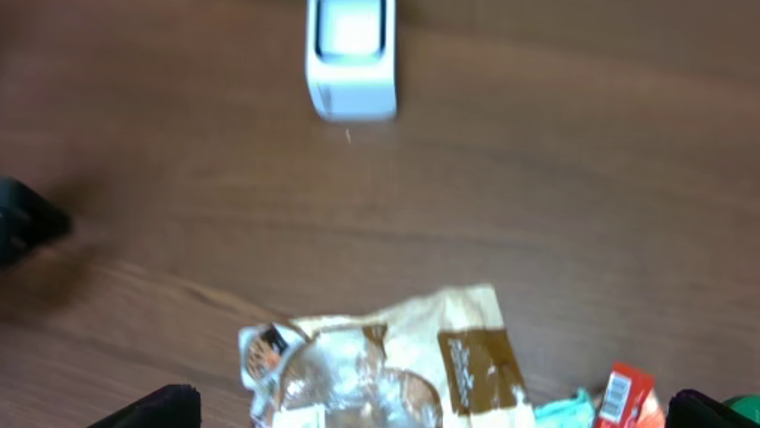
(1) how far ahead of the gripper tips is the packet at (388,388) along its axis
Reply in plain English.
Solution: 23.4 cm.
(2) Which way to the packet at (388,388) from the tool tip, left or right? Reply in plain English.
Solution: My answer: left.
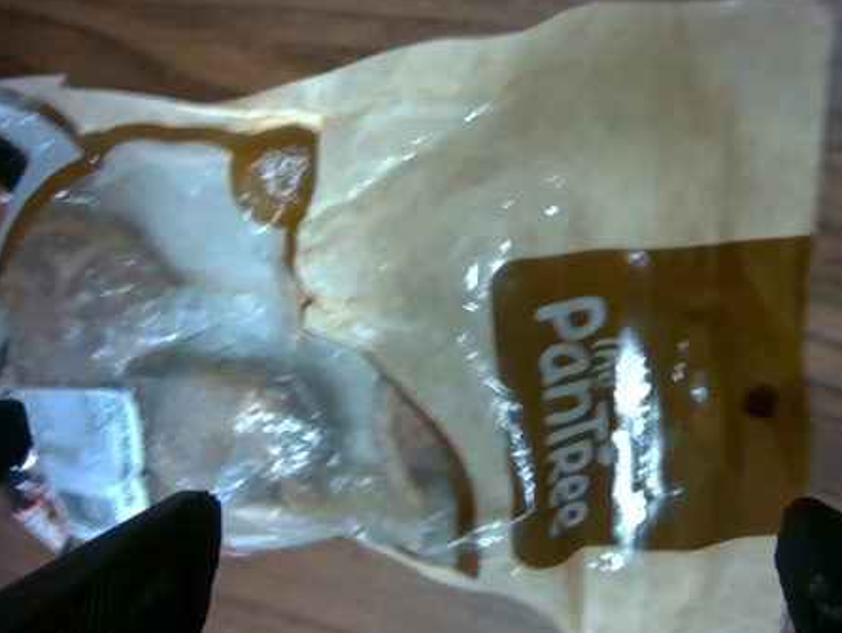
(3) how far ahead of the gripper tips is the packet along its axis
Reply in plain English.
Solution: 5.7 cm.
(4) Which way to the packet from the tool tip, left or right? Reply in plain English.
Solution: My answer: left.
